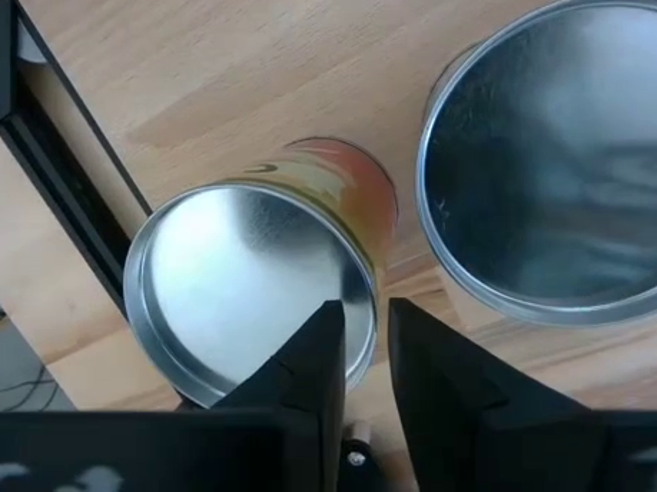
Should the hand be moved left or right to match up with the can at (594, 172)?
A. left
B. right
B. right
